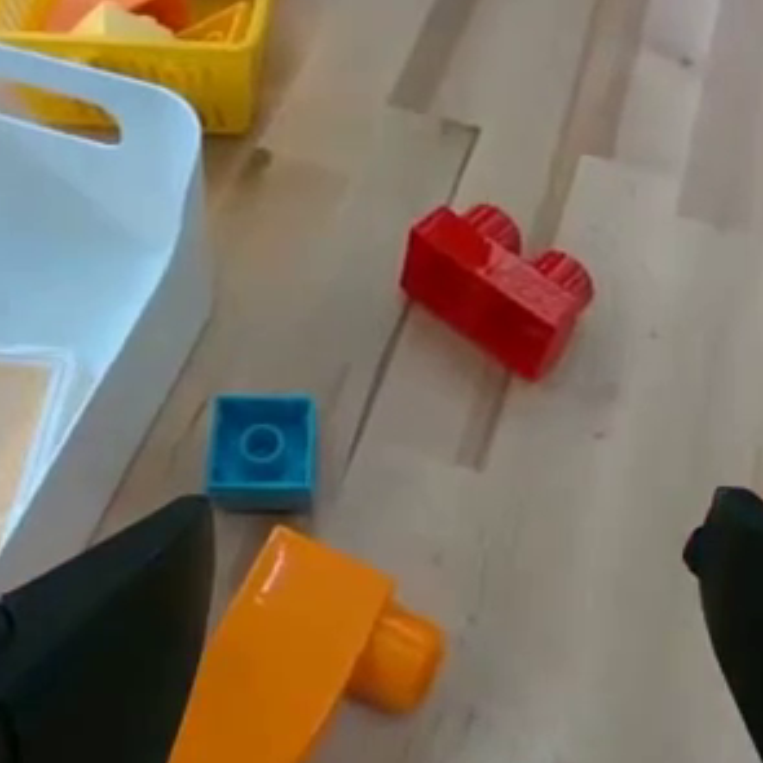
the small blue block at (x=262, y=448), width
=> ~3.4 centimeters
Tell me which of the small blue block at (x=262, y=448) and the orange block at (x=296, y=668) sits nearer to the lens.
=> The orange block
